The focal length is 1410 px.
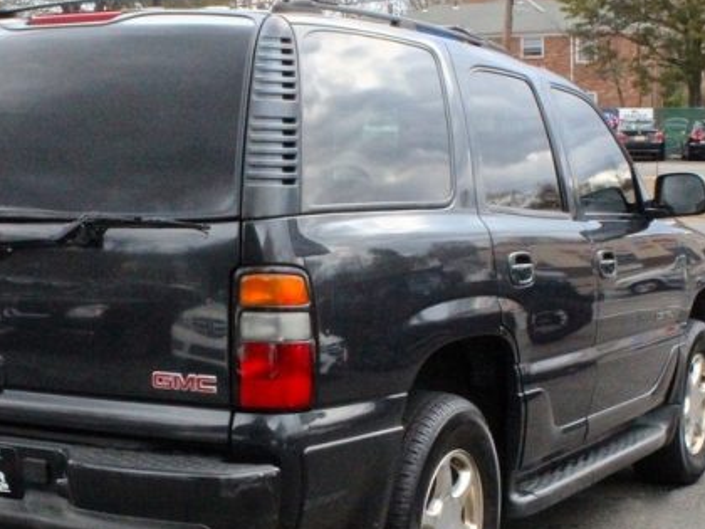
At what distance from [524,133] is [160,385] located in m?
2.14

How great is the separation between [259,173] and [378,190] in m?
0.56

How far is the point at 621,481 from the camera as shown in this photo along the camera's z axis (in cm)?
698

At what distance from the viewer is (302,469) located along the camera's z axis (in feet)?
12.3

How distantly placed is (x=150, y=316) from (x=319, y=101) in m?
0.83

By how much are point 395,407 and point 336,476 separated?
1.12 ft

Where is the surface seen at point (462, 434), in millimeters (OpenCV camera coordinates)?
(347, 536, 4460)

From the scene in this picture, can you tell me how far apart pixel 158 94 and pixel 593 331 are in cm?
219

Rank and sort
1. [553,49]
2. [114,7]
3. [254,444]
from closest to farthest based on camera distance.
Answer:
[254,444] → [114,7] → [553,49]

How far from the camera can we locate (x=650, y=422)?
6.33m

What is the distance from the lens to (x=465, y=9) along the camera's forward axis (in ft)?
248

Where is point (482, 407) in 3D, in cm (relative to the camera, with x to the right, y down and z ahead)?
(45, 49, 490)

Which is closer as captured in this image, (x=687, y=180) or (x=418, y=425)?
(x=418, y=425)

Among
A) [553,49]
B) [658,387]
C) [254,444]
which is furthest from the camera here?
[553,49]

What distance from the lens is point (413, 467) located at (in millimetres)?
4179

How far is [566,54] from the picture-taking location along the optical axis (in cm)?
7375

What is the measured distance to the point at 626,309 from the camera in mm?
5807

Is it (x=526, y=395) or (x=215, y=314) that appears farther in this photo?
(x=526, y=395)

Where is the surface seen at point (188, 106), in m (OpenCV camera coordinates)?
(-0.46, -0.44, 3.94)

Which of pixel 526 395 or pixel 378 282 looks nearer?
pixel 378 282

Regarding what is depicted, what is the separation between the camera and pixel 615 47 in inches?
2631

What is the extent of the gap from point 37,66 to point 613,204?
2770mm

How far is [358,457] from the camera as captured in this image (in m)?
3.94
